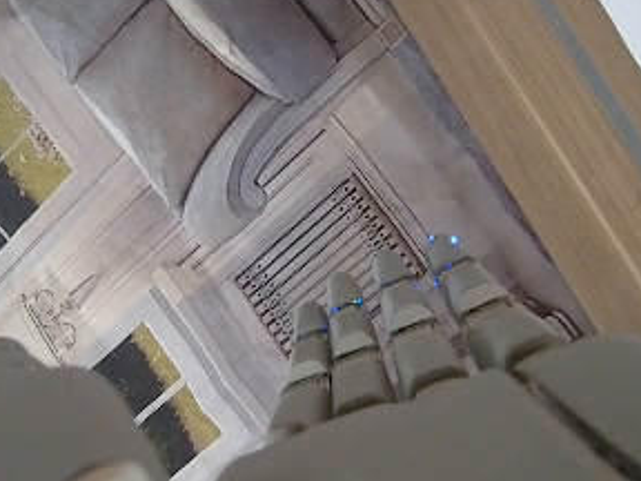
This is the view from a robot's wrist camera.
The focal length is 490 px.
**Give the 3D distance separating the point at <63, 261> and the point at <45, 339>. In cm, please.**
10cm

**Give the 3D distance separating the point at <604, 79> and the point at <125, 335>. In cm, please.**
55cm

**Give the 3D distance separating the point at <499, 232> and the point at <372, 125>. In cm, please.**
18cm

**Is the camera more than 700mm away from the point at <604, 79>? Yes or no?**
no

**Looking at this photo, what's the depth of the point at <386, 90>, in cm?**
59cm

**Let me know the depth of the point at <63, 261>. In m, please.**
0.62m

